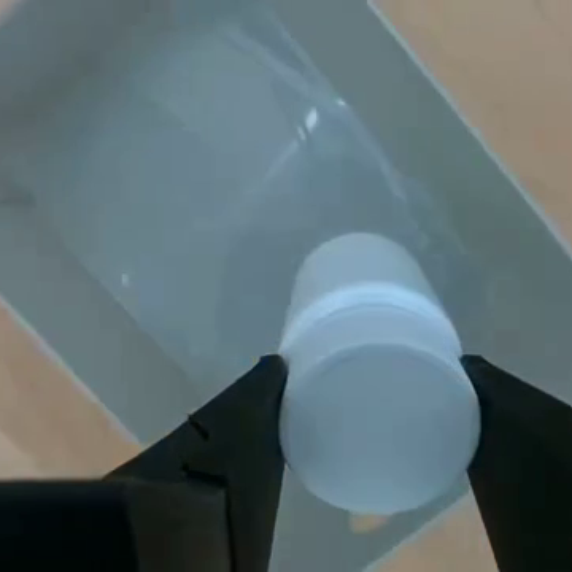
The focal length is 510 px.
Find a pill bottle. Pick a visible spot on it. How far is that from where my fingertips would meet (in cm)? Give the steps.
Where the fingertips would meet: pixel (368, 375), depth ~ 10.9 cm
Pill bottle: pixel (374, 382), depth ~ 8.4 cm
Ahead = object depth - fingertip depth = 8.4 - 10.9 = -2.5 cm
Right of the fingertips ~ -0.1 cm
Down from the fingertips ~ -0.3 cm
Distance = sqrt(ahead**2 + right**2 + down**2) = sqrt((-2.5)**2 + (-0.1)**2 + (-0.3)**2) = 2.5 cm
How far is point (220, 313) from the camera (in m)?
0.216
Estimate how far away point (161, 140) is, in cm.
20.4
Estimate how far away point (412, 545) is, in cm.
23.3
